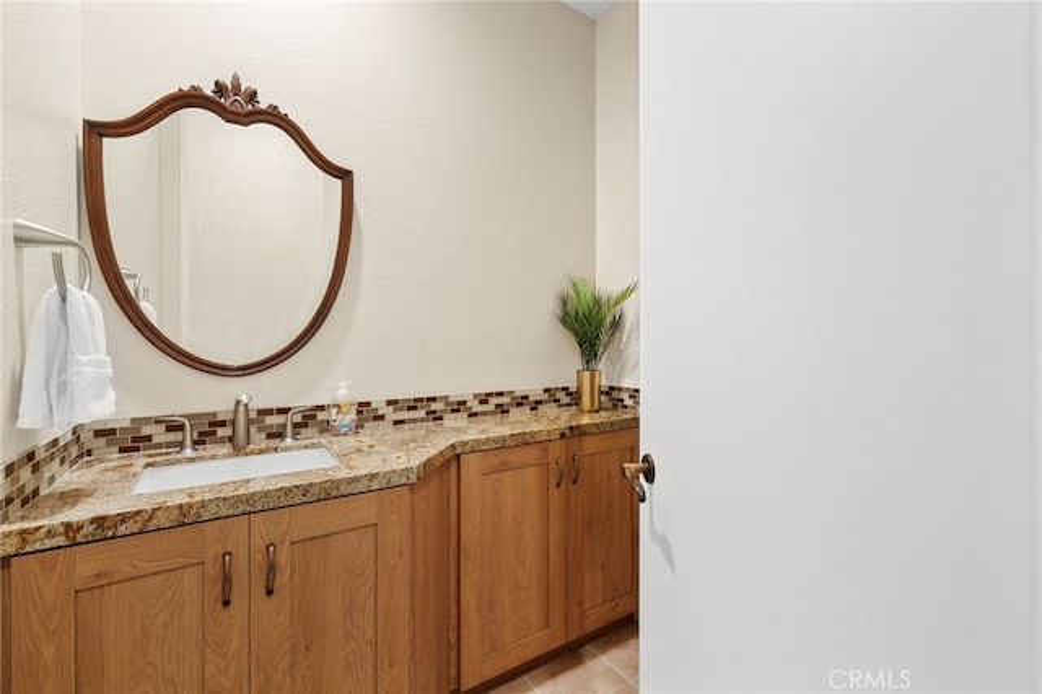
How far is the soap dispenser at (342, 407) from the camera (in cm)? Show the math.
Opposite edges: (343, 381), (343, 434)
Physical size ≈ 20.1 cm
Apparent size = 434 − 381 = 53 px
Focal length ≈ 490 px
Distance = focal length × physical size / apparent size = 490 × 20.1 / 53 = 185.8 cm
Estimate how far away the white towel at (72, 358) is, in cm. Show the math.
Opposite edges: (68, 285), (67, 429)
Physical size ≈ 33.0 cm
Apparent size = √((68 − 67)² + (429 − 285)²) = 144 px
Distance = focal length × physical size / apparent size = 490 × 33.0 / 144 = 112.3 cm
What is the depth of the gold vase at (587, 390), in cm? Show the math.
Opposite edges: (589, 369), (589, 412)
Physical size ≈ 20.8 cm
Apparent size = 412 − 369 = 43 px
Distance = focal length × physical size / apparent size = 490 × 20.8 / 43 = 237.0 cm
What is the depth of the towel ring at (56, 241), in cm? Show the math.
Opposite edges: (11, 222), (92, 273)
Physical size ≈ 21.5 cm
Apparent size = √((92 − 11)² + (273 − 222)²) = 96 px
Distance = focal length × physical size / apparent size = 490 × 21.5 / 96 = 109.7 cm
